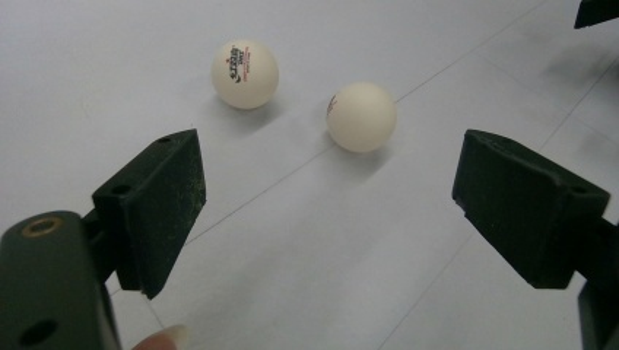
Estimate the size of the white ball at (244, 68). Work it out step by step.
Physical size: about 3.7 cm
Opposite edges: (244, 40), (244, 108)
Size in the image = 108 - 40 = 68 px
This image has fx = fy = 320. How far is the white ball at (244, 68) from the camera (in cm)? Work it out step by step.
Depth = focal length * physical size / size in the image = 320 * 3.7 / 68 = 17.4 cm
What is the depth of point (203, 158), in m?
0.18
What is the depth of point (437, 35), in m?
0.28
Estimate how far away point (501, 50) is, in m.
0.29
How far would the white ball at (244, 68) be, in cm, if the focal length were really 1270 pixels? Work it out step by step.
Depth = focal length * physical size / size in the image = 1270 * 3.7 / 68 = 69.1 cm
